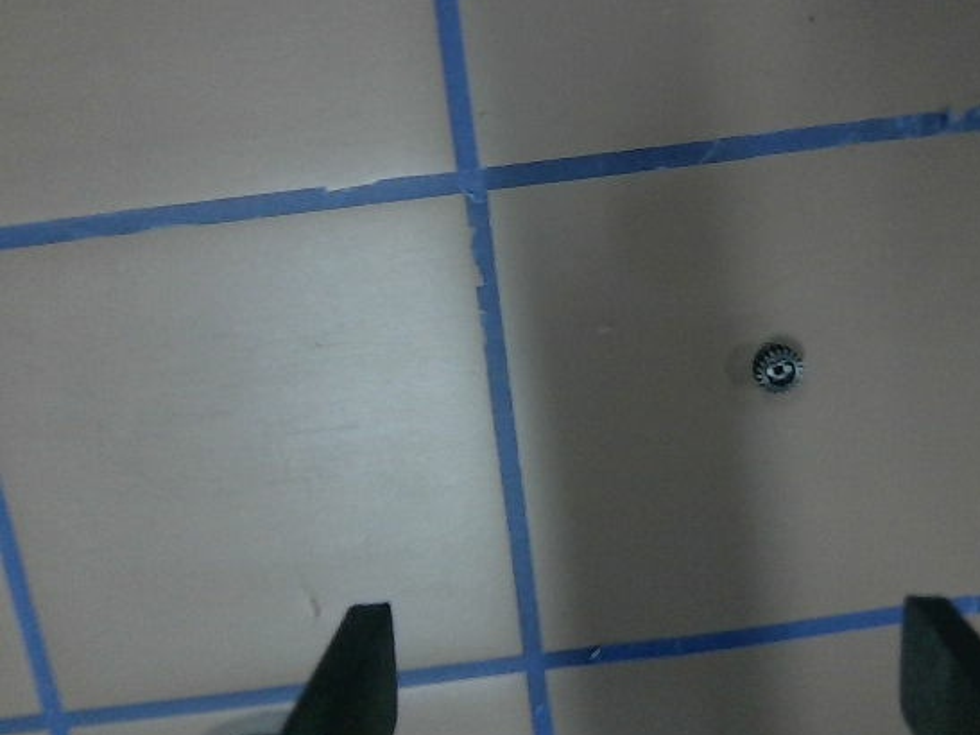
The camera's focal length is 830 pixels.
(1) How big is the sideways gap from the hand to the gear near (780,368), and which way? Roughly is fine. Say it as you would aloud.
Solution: right: eight centimetres
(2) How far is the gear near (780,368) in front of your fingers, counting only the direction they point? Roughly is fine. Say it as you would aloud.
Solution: twenty-three centimetres
